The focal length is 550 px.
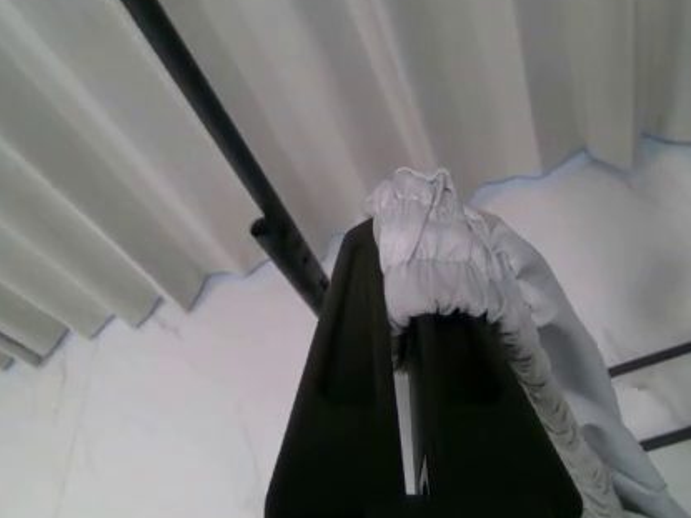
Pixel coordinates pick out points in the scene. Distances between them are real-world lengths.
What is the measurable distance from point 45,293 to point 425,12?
118.2cm

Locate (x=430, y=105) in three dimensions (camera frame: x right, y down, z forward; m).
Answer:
(0.183, -0.332, 1.169)

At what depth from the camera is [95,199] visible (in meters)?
1.25

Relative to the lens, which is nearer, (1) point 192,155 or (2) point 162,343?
(1) point 192,155

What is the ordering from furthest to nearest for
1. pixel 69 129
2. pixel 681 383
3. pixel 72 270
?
pixel 72 270 > pixel 69 129 > pixel 681 383

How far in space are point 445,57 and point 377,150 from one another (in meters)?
0.27

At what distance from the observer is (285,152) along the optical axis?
126.4 cm

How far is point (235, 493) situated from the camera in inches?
44.81

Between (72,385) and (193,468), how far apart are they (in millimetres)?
533

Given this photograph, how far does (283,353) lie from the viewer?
4.336ft

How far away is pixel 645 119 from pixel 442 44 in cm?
51.0

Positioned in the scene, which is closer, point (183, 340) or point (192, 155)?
point (192, 155)

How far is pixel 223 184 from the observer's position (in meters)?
1.28

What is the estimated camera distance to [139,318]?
153.5 cm

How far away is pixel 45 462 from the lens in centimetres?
137.0

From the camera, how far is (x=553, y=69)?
1159 mm

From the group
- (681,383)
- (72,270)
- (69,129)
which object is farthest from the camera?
(72,270)

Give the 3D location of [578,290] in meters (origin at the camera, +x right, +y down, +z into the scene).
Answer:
(0.492, 0.067, 1.148)

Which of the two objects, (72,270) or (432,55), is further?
(72,270)

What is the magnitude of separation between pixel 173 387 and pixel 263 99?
754mm

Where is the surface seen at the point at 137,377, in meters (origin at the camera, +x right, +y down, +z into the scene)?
(-0.557, 0.316, 1.439)

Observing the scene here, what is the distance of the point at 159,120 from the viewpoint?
1.13 metres

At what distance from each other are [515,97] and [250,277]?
2.737 ft
